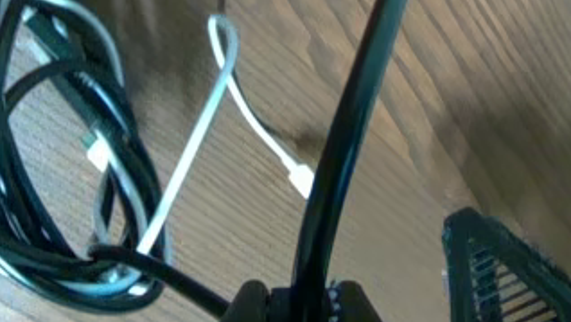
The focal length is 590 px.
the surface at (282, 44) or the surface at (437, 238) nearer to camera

The surface at (282, 44) is closer.

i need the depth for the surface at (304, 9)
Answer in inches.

Somewhere near 10.4 inches.

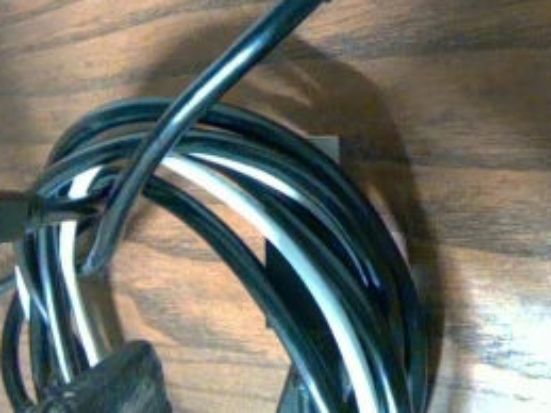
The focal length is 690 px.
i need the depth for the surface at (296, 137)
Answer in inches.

Somewhere near 4.7 inches.

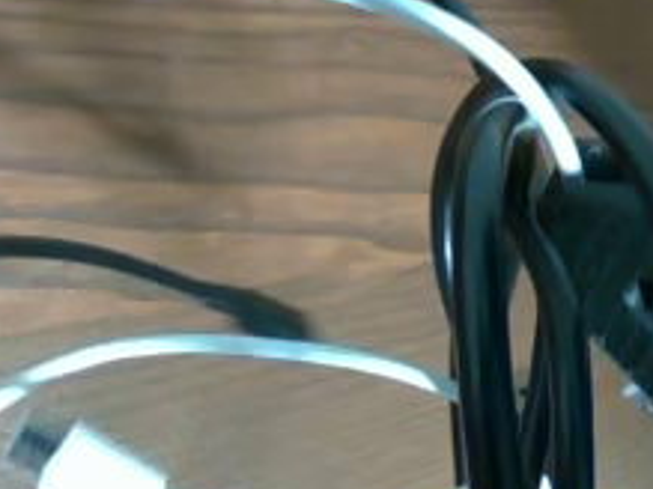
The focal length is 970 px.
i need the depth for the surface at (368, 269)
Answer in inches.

Somewhere near 13.1 inches.

